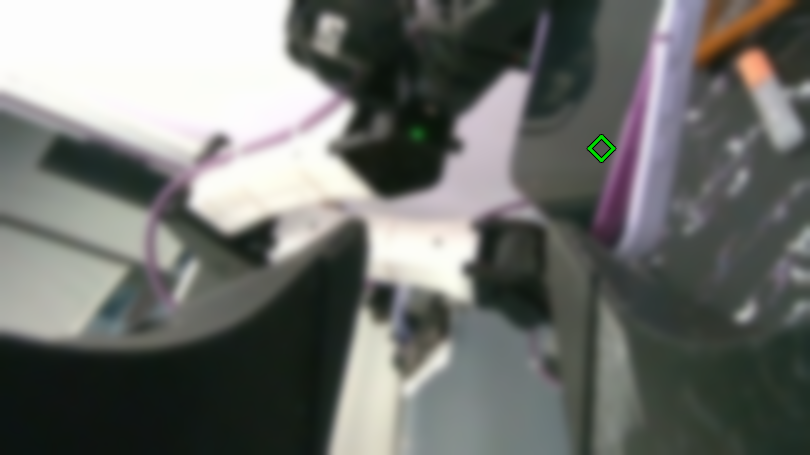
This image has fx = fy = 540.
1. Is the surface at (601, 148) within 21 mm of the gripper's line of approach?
no
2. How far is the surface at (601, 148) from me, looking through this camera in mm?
approximately 143 mm
